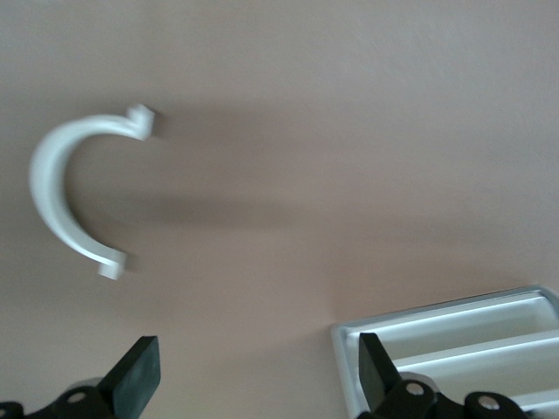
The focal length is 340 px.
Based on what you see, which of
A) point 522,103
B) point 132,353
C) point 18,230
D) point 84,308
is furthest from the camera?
point 84,308

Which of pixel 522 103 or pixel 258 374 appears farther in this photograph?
pixel 258 374

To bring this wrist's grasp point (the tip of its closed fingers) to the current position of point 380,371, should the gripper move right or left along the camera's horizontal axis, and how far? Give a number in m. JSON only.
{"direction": "right", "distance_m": 0.044}

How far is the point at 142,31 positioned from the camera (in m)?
0.32

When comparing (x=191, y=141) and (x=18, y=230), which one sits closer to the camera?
(x=191, y=141)

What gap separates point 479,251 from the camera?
0.42m

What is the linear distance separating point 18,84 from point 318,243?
1.160ft

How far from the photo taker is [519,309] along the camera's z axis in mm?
423

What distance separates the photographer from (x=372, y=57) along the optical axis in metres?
0.33

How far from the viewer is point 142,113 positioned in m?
0.34

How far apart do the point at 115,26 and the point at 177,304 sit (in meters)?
0.32

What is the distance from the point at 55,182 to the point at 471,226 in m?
0.48

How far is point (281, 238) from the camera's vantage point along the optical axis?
40.4 centimetres

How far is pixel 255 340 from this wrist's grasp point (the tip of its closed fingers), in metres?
0.32

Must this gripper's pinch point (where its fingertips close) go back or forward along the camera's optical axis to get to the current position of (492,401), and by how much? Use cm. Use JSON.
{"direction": "back", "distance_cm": 7.0}

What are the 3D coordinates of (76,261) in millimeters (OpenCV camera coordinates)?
(-248, 58, 406)

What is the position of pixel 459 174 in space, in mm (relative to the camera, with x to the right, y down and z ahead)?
(202, -45, 382)

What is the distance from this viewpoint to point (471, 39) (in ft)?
1.09

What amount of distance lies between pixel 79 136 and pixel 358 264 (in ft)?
1.13

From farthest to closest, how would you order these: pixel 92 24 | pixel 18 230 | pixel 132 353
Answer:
pixel 18 230 → pixel 92 24 → pixel 132 353

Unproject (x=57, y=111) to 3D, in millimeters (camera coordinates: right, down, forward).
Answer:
(-229, -104, 342)

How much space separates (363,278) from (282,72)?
0.860ft

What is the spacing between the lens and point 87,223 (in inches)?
15.29

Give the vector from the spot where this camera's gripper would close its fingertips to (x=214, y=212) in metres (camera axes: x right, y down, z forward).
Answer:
(-0.067, -0.063, 0.225)

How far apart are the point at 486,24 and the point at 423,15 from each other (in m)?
0.06

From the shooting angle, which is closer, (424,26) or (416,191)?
(424,26)

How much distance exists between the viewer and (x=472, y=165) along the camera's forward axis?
37.9 centimetres
